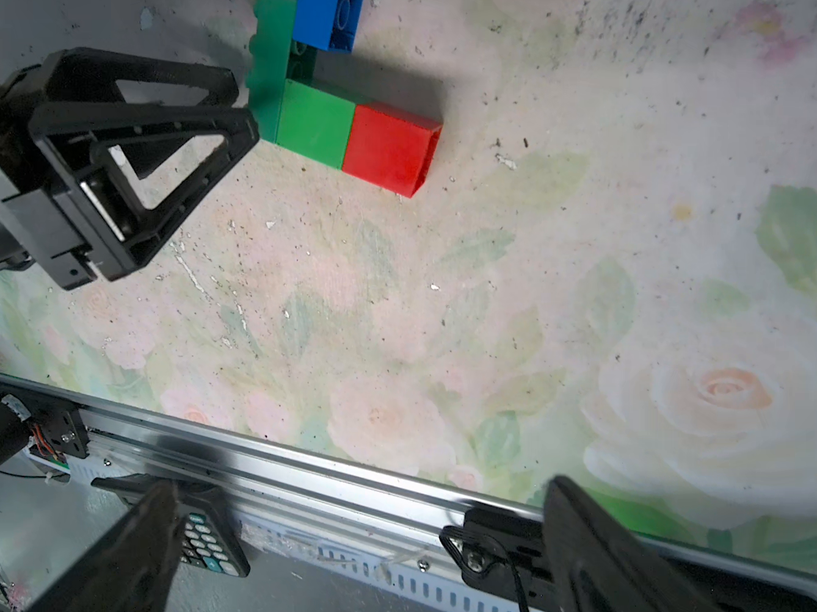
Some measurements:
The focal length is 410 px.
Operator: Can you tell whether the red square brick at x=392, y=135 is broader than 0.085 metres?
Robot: no
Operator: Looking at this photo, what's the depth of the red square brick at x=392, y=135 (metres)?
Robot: about 0.196 metres
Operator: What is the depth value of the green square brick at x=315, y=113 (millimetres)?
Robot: about 206 millimetres
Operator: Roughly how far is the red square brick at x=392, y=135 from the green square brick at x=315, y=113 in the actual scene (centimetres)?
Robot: about 4.1 centimetres
